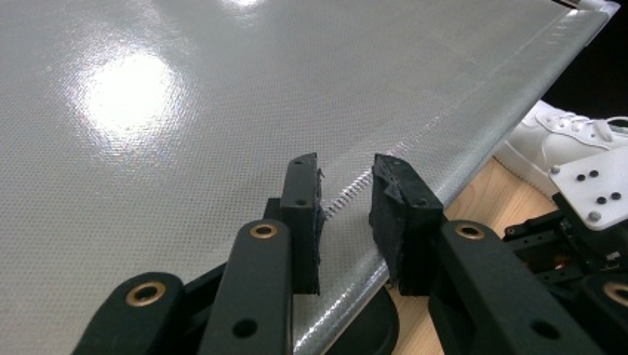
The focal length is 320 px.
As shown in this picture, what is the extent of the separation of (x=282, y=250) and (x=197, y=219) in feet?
0.17

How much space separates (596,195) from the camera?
20.1cm

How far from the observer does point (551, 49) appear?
0.20 metres

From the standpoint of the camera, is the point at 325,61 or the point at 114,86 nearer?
the point at 114,86

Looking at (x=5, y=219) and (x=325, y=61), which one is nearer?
(x=5, y=219)

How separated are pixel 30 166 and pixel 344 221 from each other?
0.12 metres

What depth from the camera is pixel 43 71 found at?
0.543ft

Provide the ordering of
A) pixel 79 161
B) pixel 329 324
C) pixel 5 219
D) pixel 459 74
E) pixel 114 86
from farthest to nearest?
1. pixel 459 74
2. pixel 114 86
3. pixel 79 161
4. pixel 5 219
5. pixel 329 324

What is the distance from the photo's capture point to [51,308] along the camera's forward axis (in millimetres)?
84

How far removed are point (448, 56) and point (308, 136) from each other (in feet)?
0.37

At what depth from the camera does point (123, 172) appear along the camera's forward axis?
0.394ft

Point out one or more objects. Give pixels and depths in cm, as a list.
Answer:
- white sneaker (569,139): 34.9 cm

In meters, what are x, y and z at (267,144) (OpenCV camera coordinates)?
(-0.020, -0.015, 0.140)

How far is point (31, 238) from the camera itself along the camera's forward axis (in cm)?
9.6

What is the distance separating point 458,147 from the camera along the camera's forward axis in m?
0.13

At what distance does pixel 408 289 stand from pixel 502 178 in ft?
1.28

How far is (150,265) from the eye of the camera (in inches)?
3.69

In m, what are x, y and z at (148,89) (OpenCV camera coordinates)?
(-0.085, -0.046, 0.165)
